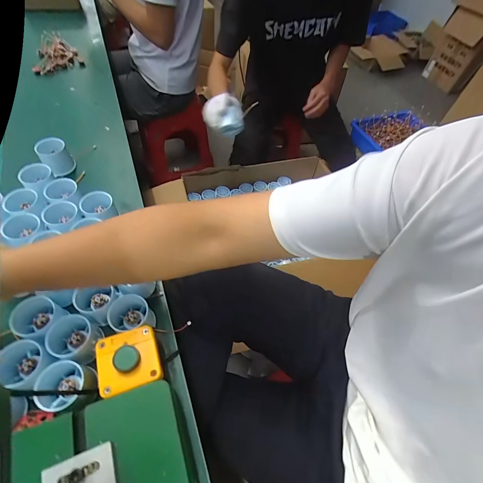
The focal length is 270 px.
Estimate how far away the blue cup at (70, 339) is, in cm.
35.8
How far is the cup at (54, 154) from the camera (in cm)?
54.1
